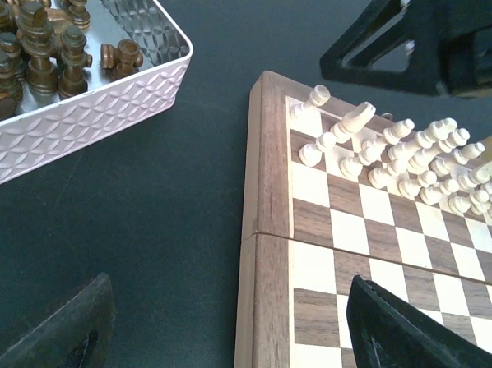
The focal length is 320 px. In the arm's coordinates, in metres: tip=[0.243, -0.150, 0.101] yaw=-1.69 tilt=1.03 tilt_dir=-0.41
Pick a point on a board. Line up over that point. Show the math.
Board: at (297, 204)
Going straight down, the gripper lands at: (156, 326)
Gap right in the image ≈ 0.078 m
Gap up in the image ≈ 0.077 m
Image right, in the arm's axes = (cos(yaw), sin(yaw)) = (cos(-1.69), sin(-1.69)) = (-0.119, -0.993)
Image up, in the arm's axes = (-sin(yaw), cos(yaw)) = (0.993, -0.119)
Move = gap right * image right + gap up * image up = 0.078 * (-0.119, -0.993) + 0.077 * (0.993, -0.119) = (0.067, -0.087) m
Target = tip + move = (0.243, -0.150) + (0.067, -0.087) = (0.310, -0.237) m
Distance to move = sqrt(0.067^2 + (-0.087)^2) = 0.110 m
Lined up before the move (within 0.02 m)? 0.110 >= 0.02, so no
